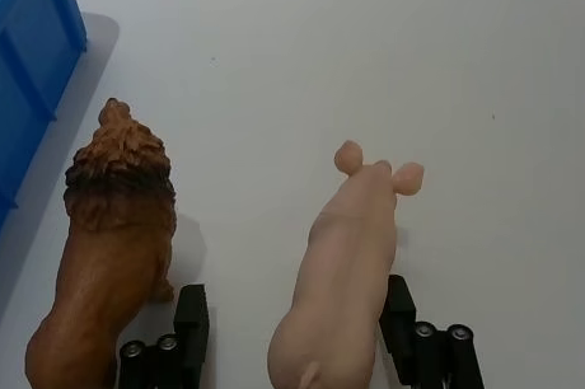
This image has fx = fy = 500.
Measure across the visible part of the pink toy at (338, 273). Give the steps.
Actual size ≈ 2.8 cm
Endpoints: (301, 264), (385, 286)
Apparent size = sqrt((385 - 301)^2 + (286 - 264)^2) = 87 px
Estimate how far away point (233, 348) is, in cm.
18.6
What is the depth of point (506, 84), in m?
0.26
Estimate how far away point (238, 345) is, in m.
0.19
